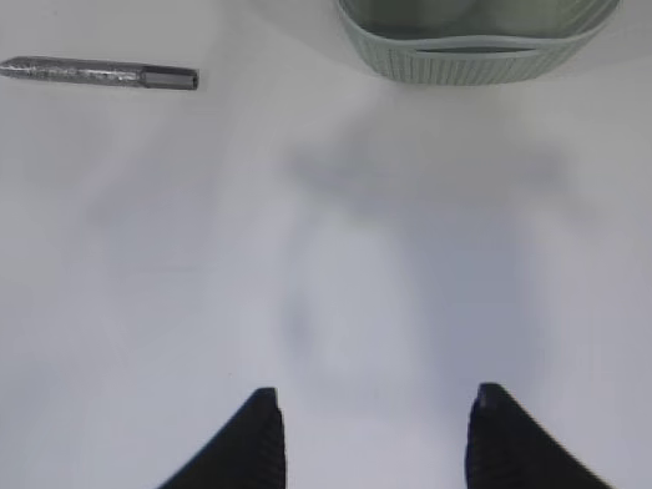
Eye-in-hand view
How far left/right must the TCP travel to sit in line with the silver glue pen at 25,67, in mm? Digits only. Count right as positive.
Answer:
-216
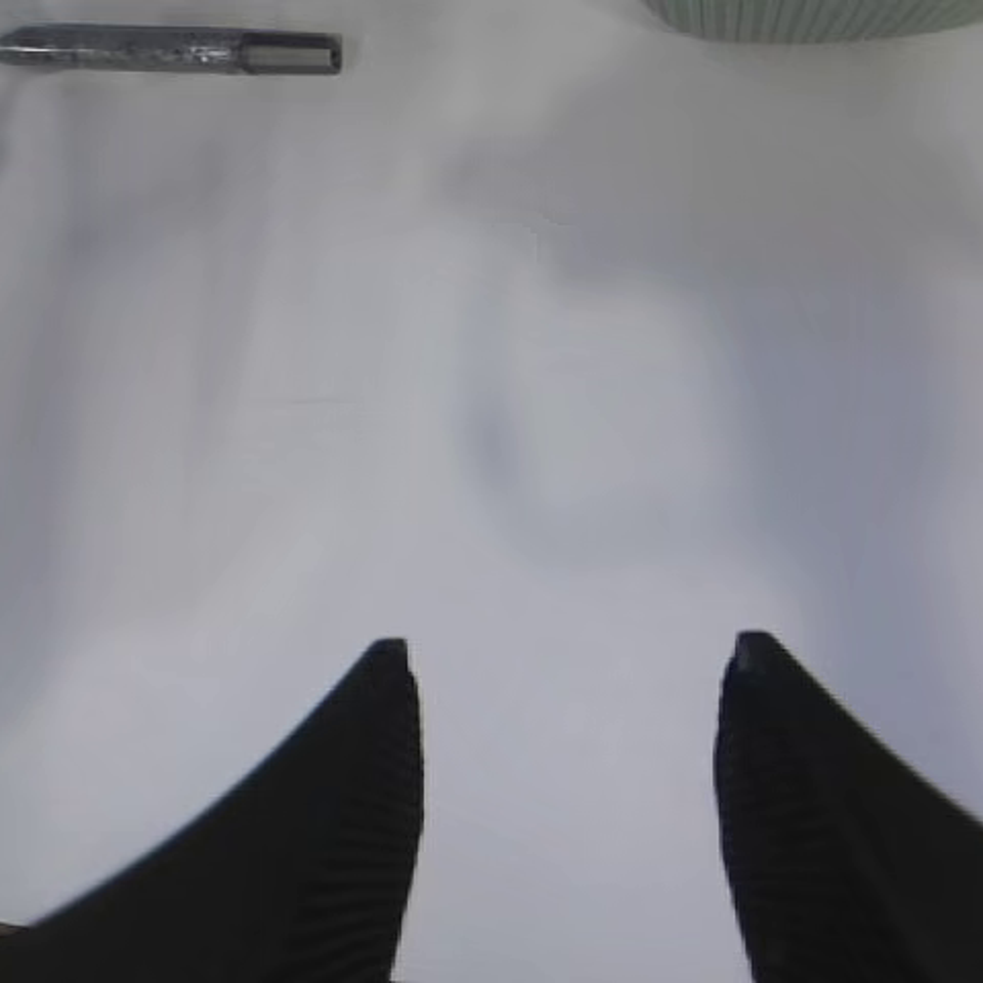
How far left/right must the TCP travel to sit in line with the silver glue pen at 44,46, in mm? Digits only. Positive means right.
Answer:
-180
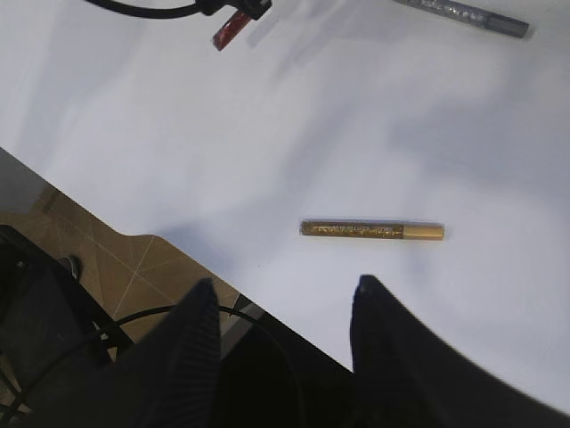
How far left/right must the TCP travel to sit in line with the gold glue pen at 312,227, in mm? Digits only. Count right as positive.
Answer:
33
